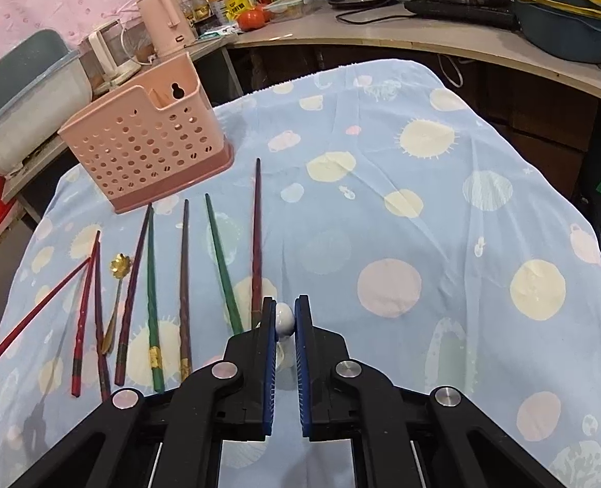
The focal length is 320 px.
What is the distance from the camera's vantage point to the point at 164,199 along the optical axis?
0.38 metres

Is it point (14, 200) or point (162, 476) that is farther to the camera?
point (14, 200)

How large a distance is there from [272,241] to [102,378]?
0.20 m

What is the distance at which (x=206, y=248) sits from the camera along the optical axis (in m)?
0.30

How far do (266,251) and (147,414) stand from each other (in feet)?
0.73

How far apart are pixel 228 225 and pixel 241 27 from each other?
93.1 cm

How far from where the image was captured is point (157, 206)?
37.6 centimetres

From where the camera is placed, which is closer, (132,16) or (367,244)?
(367,244)

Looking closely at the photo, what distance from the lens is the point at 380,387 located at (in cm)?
6.7

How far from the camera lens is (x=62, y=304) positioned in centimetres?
30.6

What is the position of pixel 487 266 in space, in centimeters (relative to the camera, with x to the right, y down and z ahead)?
(13.8, 1.8, 20.8)

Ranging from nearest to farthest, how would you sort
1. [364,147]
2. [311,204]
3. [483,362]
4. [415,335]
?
1. [483,362]
2. [415,335]
3. [311,204]
4. [364,147]

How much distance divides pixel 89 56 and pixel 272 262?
105.4 cm

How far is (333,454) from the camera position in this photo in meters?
0.16

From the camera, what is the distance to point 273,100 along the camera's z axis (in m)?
0.45

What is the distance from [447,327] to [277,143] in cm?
29.5

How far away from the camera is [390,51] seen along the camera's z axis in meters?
0.57

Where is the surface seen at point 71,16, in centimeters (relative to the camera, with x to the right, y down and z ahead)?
(-76.4, -75.9, 65.7)

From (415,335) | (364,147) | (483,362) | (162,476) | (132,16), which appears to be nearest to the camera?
(162,476)

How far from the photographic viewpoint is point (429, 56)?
1.730ft

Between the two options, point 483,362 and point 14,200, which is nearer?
point 483,362

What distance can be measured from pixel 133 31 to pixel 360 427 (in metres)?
1.31

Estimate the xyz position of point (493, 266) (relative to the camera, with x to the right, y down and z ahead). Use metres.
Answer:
(0.142, 0.018, 0.205)
